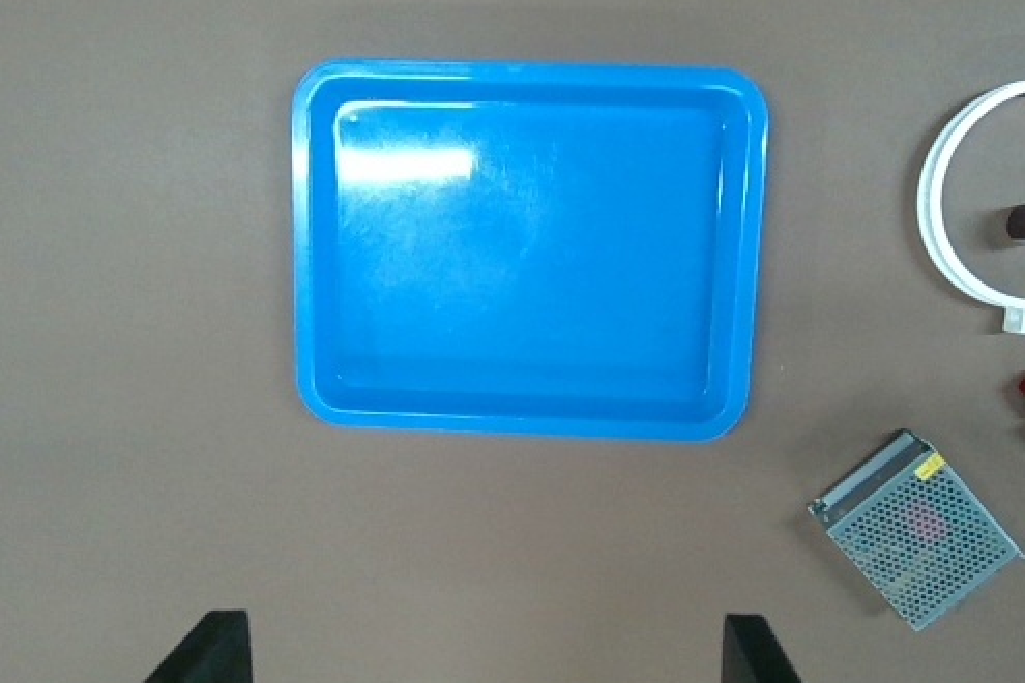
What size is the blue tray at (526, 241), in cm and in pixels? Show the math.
Actual span ≈ 33.4 cm
Edges: (295, 244), (757, 255)
Span in the image = √((757 − 295)² + (255 − 244)²) = 462 px
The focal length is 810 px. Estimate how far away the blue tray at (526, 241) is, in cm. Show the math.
Distance = focal length × actual span ÷ span in the image = 810 × 33.4 ÷ 462 = 58.6 cm
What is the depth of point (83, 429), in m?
0.643
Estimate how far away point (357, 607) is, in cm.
66.1
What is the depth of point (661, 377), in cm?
61.7
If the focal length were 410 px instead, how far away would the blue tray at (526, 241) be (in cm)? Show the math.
Distance = focal length × actual span ÷ span in the image = 410 × 33.4 ÷ 462 = 29.6 cm
